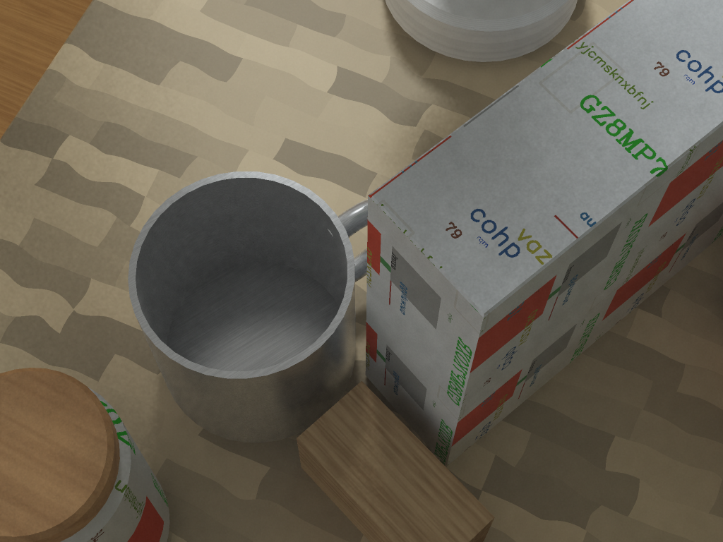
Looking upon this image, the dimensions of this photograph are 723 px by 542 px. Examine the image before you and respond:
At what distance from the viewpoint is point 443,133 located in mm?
620

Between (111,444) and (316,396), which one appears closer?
(111,444)

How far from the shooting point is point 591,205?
0.40 m

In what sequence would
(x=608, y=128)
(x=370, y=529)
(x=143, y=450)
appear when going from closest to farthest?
1. (x=608, y=128)
2. (x=370, y=529)
3. (x=143, y=450)

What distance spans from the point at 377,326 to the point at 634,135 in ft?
0.45

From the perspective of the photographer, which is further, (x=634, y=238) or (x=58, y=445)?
(x=634, y=238)

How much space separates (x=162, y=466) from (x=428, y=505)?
0.421ft

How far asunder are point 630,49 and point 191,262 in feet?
0.75

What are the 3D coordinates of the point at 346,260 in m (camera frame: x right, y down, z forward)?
(-0.006, -0.004, 0.497)

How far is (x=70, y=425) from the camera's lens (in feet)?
1.41

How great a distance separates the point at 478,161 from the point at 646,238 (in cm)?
9.9

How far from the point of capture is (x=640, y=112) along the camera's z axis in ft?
1.36

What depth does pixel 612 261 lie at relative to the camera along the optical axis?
45.8 cm

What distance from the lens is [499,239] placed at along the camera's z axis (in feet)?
1.29

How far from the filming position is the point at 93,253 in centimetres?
59.3

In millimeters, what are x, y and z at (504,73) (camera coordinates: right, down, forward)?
(74, -102, 634)

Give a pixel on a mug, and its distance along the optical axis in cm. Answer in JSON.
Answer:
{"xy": [250, 302], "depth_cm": 57.8}

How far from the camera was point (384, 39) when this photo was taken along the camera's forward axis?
642 mm
